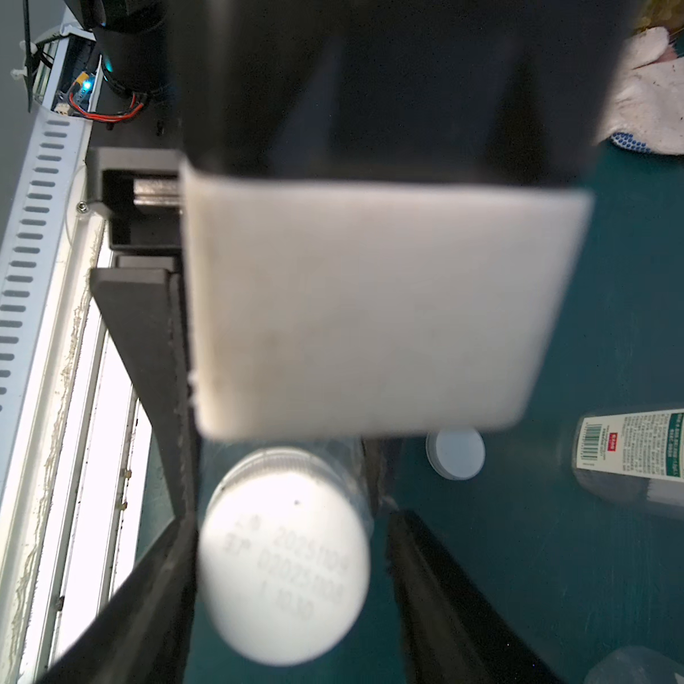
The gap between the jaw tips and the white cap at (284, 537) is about 15 mm.
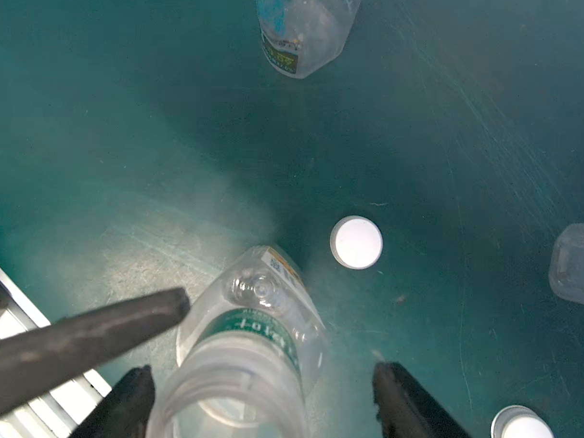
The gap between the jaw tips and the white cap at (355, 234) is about 191 mm.
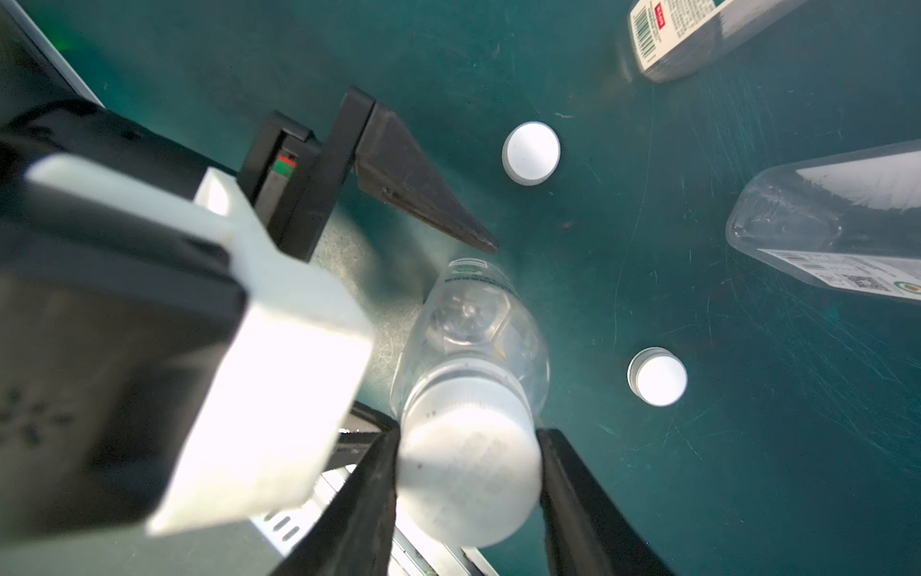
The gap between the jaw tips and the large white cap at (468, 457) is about 17 mm.
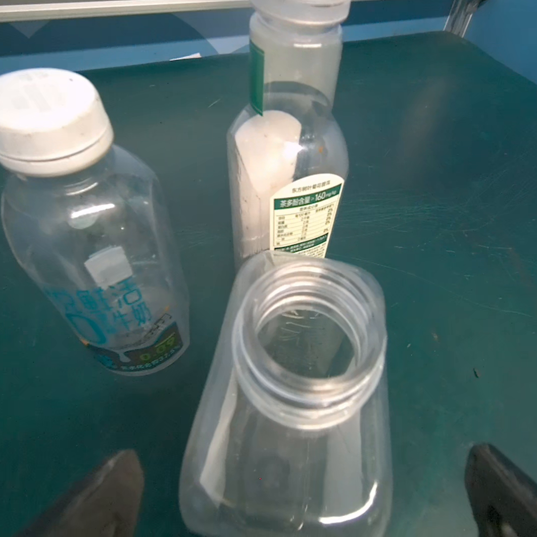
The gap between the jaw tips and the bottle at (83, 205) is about 115 mm.
